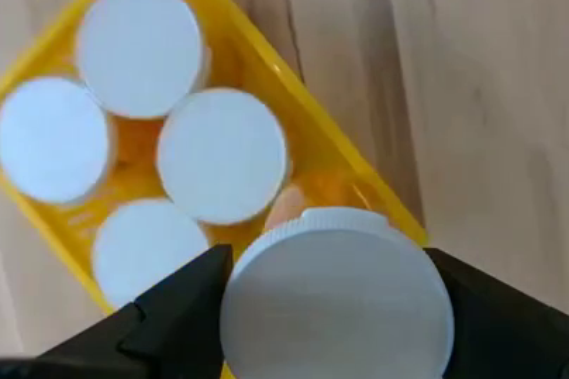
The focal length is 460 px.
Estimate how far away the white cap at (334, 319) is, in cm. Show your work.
True span: about 4.2 cm
Endpoints: (221, 319), (451, 319)
Span in pixels = 451 - 221 = 230 px
Depth = focal length * true span / span in pixels = 460 * 4.2 / 230 = 8.4 cm
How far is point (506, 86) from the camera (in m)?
0.20
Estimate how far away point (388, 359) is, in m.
0.08
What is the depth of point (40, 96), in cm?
15.4
